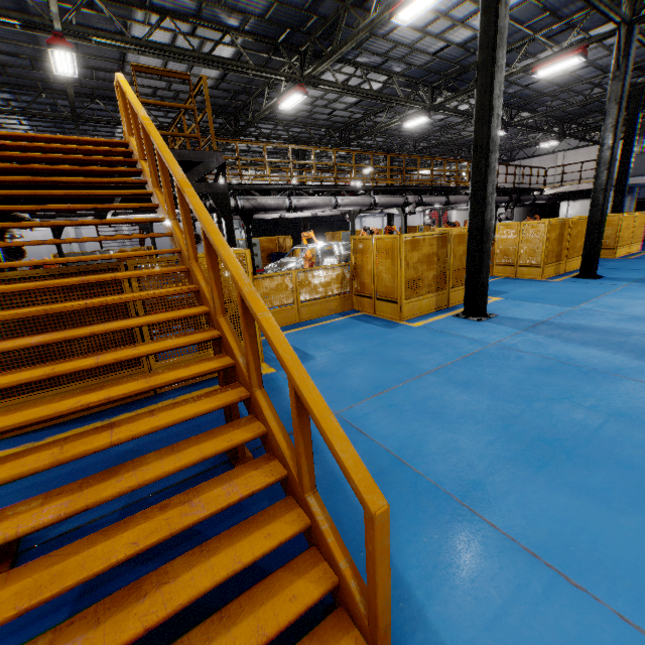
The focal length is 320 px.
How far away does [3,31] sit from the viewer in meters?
10.2

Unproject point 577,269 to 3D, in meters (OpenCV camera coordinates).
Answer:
(11.42, -2.36, 14.41)

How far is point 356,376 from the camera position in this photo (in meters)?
5.64

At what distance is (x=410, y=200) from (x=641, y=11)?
861 centimetres

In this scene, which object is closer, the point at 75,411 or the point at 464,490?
the point at 75,411

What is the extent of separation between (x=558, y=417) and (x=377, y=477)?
2586 millimetres

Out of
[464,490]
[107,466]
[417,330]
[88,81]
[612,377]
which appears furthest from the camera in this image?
[88,81]

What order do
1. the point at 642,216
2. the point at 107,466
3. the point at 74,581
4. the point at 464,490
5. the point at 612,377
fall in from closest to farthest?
the point at 74,581 < the point at 464,490 < the point at 107,466 < the point at 612,377 < the point at 642,216

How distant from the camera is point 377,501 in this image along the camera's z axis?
5.12 ft

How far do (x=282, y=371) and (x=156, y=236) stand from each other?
3148 millimetres

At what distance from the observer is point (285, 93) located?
1364cm

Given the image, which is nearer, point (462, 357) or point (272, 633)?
point (272, 633)

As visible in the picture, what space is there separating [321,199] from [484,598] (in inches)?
474

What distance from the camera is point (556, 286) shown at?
11.4m

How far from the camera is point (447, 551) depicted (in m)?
2.55

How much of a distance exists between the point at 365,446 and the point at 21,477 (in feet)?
9.96

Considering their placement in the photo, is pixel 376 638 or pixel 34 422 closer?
pixel 376 638

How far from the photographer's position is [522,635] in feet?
6.59

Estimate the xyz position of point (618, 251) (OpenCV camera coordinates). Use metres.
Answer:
(15.76, -3.79, 17.19)

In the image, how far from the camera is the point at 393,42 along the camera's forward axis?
40.2 ft

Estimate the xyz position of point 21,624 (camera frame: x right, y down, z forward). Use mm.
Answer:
(-2106, 2113, 2258)

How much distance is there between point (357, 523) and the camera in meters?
2.84

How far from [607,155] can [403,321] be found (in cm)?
1006
